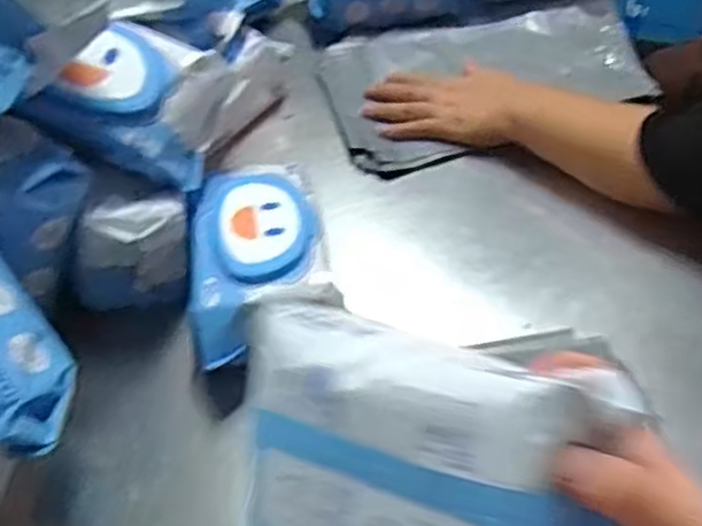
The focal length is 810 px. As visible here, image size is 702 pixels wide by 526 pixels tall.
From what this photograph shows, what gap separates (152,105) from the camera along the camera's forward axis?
601mm

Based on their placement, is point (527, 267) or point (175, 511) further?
point (527, 267)

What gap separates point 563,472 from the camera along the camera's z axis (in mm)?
280

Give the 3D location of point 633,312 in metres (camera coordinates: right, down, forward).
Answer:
(0.227, 0.041, 0.629)

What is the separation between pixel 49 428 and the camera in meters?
0.52

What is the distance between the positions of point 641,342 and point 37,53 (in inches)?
18.37

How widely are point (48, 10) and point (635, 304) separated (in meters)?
0.47

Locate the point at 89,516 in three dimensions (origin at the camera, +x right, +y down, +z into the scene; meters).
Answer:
(-0.166, 0.163, 0.567)

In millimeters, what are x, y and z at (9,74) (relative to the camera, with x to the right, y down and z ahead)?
(-206, -117, 529)

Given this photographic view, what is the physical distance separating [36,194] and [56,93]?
0.226 ft

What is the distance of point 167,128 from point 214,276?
116 mm

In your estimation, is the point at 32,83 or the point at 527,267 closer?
the point at 32,83

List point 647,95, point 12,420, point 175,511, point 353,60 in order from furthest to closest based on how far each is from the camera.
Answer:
point 353,60, point 647,95, point 175,511, point 12,420

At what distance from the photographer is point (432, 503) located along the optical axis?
30.8cm

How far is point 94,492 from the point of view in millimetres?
580

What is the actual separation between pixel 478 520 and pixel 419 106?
1.812 ft

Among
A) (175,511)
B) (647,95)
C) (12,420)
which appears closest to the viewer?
(12,420)

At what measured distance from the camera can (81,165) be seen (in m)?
0.59

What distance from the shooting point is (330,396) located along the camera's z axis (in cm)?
33.8

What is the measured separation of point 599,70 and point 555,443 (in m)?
0.63

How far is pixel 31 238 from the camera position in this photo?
588 millimetres

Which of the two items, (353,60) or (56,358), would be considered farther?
(353,60)

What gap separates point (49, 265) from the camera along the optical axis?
0.61m
